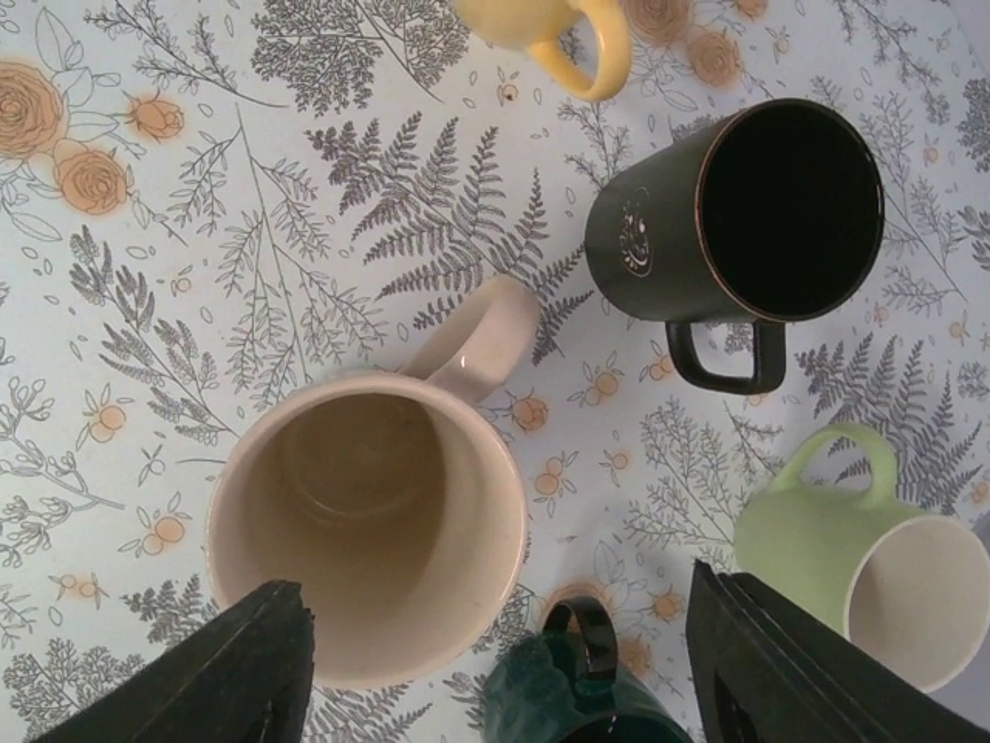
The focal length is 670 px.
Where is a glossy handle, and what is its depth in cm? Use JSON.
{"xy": [467, 356], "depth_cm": 20.9}
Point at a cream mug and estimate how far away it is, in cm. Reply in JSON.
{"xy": [368, 503], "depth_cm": 31.5}
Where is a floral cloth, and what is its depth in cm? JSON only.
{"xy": [186, 197], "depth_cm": 29.7}
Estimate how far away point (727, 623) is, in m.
0.08
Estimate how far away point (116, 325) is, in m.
0.29
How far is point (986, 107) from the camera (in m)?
0.40
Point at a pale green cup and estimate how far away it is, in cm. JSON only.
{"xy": [919, 630], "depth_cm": 30.9}
